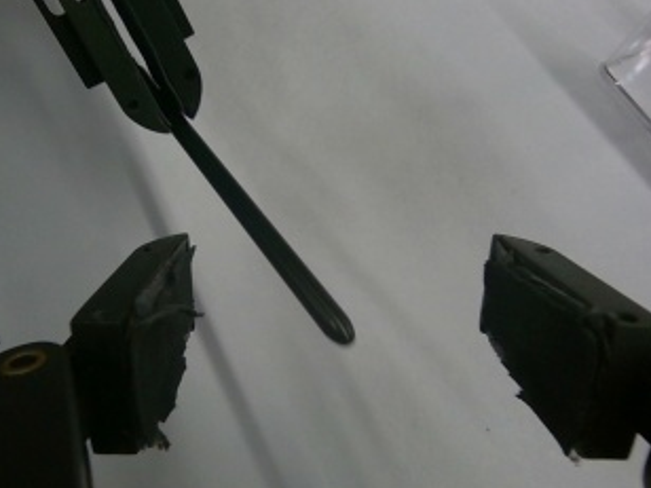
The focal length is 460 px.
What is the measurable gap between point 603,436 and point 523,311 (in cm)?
2.2

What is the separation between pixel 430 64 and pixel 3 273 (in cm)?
21.4

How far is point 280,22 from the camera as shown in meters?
0.233

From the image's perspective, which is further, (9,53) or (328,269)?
(9,53)

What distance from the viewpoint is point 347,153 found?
209 millimetres

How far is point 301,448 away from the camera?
162 millimetres

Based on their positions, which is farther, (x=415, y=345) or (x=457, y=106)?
(x=457, y=106)

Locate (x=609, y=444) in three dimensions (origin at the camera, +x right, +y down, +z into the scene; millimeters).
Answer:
(42, 30, 71)

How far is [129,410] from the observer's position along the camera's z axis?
0.223 feet

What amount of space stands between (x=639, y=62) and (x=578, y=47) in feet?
0.098

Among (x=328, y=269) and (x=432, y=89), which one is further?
(x=432, y=89)

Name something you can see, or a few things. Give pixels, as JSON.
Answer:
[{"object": "rod", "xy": [328, 322]}]

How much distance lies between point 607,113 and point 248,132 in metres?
0.174

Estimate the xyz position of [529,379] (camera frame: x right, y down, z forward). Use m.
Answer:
(0.036, 0.024, 0.084)

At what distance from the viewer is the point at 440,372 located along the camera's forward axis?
177 mm

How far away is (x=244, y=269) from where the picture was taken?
184mm

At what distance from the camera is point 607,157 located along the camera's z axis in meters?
0.222

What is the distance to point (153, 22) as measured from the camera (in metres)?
0.113
